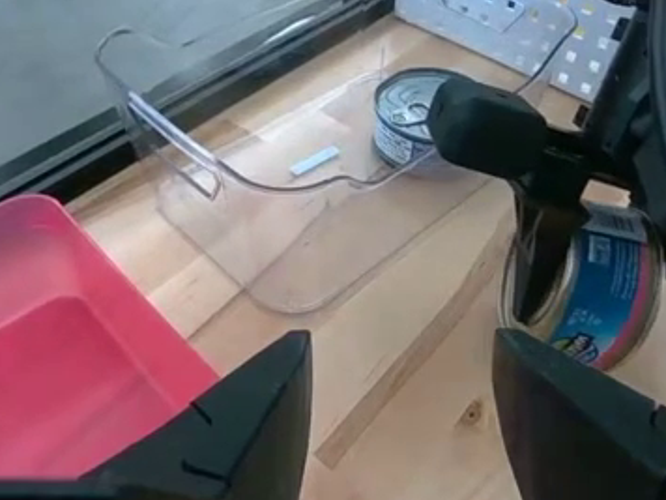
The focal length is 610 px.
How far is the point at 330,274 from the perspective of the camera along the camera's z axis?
359 mm

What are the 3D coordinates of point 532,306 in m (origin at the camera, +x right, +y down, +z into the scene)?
(0.096, 0.027, 0.288)

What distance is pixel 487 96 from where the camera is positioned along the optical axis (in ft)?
0.78

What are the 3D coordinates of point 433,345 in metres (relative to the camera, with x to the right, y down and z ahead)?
(0.055, 0.052, 0.329)

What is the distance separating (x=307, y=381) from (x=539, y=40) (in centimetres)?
46.3

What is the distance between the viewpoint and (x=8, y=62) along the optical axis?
2012 mm

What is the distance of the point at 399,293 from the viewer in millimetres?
352

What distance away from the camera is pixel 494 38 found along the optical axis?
506 mm

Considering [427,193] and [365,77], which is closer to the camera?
[427,193]

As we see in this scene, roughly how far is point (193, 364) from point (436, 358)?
132 mm

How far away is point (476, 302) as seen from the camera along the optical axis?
1.144 ft

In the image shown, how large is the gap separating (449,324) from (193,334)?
141 mm

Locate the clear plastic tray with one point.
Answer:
[262, 184]

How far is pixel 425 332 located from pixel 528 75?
281 mm

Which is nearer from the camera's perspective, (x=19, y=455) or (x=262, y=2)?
(x=19, y=455)

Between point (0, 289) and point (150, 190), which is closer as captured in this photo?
point (0, 289)

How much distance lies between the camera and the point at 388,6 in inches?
21.86

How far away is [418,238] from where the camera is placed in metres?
0.38
